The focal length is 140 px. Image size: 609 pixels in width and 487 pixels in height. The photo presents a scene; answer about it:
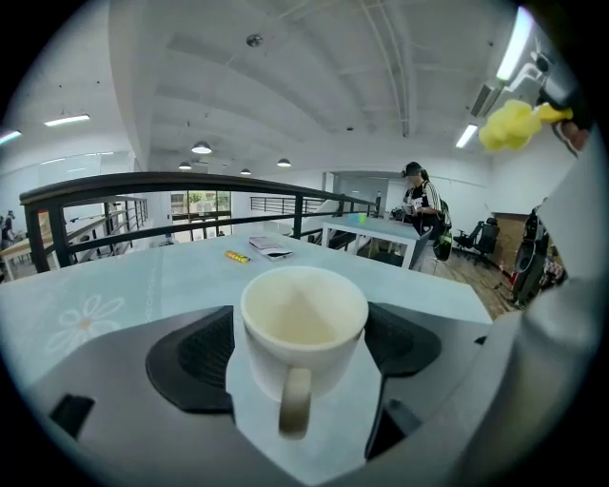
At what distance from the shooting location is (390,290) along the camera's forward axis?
25.3 centimetres

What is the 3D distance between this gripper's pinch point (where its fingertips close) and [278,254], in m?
0.27

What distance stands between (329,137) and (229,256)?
598.8cm

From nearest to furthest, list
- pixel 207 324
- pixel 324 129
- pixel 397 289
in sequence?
pixel 207 324 → pixel 397 289 → pixel 324 129

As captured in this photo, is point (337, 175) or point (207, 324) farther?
point (337, 175)

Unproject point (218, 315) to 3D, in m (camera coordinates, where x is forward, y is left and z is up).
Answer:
(0.063, 0.044, -0.040)

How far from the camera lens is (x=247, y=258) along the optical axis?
346 millimetres

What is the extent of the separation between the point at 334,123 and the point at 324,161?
4.982 ft

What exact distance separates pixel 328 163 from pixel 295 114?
217.8 centimetres

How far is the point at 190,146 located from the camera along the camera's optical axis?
414.7cm

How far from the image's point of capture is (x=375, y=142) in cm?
400.6

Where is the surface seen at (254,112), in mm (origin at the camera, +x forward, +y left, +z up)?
(3292, 1415, 3723)

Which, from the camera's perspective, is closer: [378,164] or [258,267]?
[258,267]

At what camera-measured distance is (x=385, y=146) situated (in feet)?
12.77

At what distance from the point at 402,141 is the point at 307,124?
319.1cm

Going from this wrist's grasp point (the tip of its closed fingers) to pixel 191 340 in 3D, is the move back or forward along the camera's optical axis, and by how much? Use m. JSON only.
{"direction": "back", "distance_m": 0.068}

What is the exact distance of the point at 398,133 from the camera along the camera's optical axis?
3.51 m

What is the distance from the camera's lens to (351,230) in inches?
43.84

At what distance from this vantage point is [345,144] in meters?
4.55

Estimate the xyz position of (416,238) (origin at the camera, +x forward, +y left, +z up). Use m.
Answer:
(0.839, -0.789, 0.001)

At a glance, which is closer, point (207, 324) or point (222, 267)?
point (207, 324)

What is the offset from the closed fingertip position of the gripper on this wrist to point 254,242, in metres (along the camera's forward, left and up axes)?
(0.311, 0.153, 0.042)

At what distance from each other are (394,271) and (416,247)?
80.5cm

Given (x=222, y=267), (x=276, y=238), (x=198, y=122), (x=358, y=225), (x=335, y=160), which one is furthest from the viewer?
(x=335, y=160)

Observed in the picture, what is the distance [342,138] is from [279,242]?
5.67 meters

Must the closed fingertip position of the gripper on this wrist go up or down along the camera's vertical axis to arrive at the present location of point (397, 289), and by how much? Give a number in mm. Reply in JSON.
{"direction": "down", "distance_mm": 53}

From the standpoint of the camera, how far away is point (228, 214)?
661.8 centimetres
